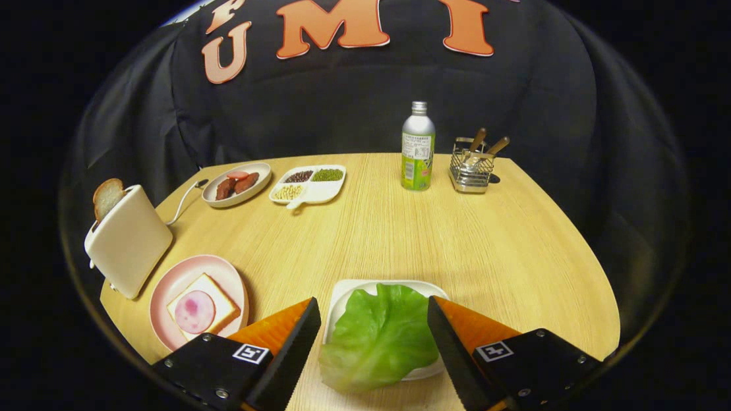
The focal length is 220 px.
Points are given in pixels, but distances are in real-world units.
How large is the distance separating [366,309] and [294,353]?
13.4cm

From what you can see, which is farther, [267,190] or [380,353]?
[267,190]

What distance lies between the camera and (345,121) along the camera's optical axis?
0.65 m

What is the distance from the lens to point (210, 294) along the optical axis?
0.21m

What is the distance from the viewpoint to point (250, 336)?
0.08m

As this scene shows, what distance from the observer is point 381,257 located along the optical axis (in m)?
0.28

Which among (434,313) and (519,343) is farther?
(434,313)

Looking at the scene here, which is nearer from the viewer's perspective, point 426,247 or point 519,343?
point 519,343

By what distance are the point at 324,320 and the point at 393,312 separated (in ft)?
0.26

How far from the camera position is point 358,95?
57.7cm

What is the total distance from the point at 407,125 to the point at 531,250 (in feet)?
1.03

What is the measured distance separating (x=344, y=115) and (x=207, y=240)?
0.56 meters

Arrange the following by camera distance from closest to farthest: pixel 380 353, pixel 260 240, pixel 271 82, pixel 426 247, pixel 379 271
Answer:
pixel 380 353 → pixel 379 271 → pixel 426 247 → pixel 260 240 → pixel 271 82

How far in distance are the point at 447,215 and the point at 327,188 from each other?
247 mm

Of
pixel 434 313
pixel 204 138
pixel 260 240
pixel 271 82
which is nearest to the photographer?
pixel 434 313

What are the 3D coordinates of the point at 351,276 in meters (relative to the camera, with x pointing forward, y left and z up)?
(0.258, 0.018, -0.103)

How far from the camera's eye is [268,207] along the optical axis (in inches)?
16.73

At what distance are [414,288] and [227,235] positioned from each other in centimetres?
34.9

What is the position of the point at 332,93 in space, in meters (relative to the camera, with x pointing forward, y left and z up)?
(0.587, 0.107, 0.401)

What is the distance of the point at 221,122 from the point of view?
2.450ft

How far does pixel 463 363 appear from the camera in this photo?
0.195 ft

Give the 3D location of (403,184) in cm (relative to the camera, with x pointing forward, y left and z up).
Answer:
(43.2, -7.7, 4.9)

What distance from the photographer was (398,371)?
0.440ft
